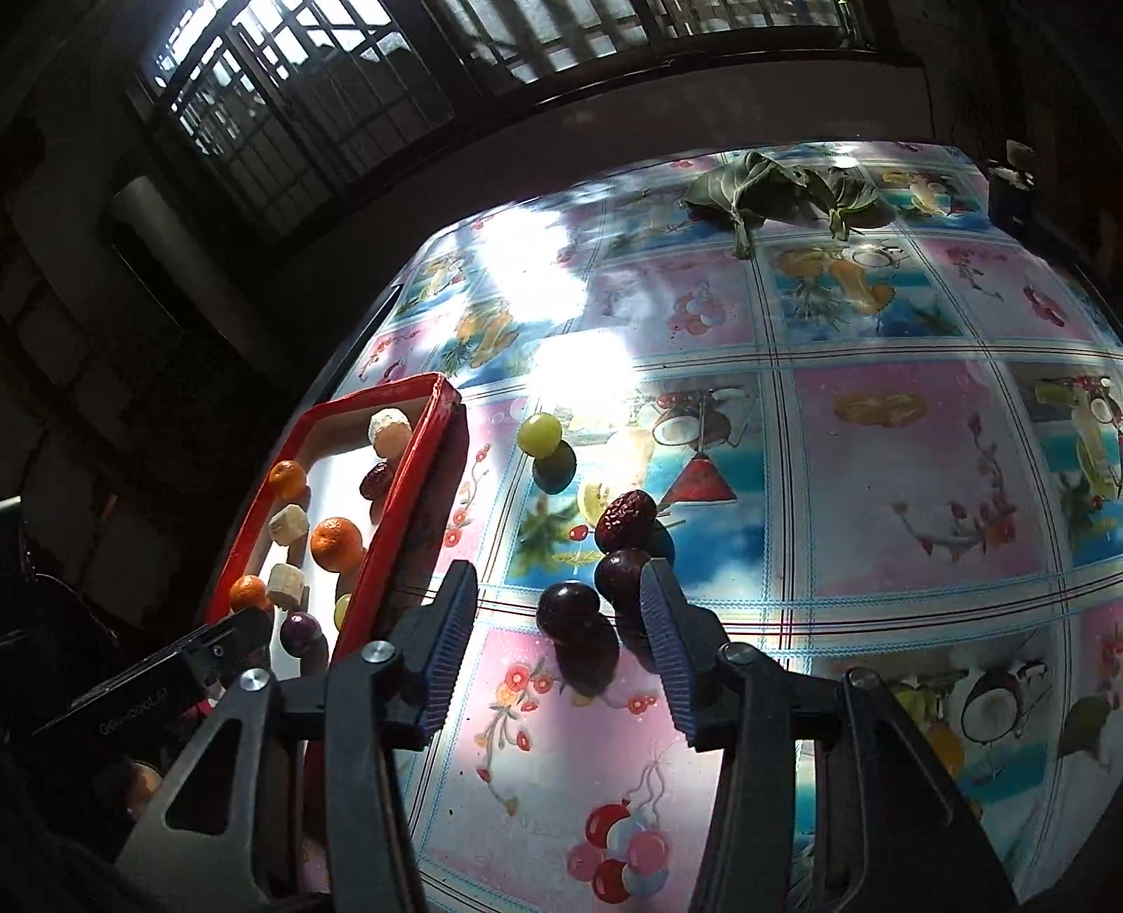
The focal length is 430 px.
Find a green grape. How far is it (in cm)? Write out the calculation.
Position in the image: (540, 435)
Opposite edges: (529, 456), (550, 414)
Size in pixels = sqrt((550 - 529)**2 + (456 - 414)**2) = 47 px
Real size ~ 2.5 cm
Distance from the camera = focal length * real size / size in pixels = 430 * 2.5 / 47 = 22.9 cm
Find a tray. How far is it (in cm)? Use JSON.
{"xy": [329, 442], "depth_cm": 37.1}
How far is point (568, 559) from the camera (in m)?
0.201
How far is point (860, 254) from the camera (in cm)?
23.5
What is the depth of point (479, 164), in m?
1.079
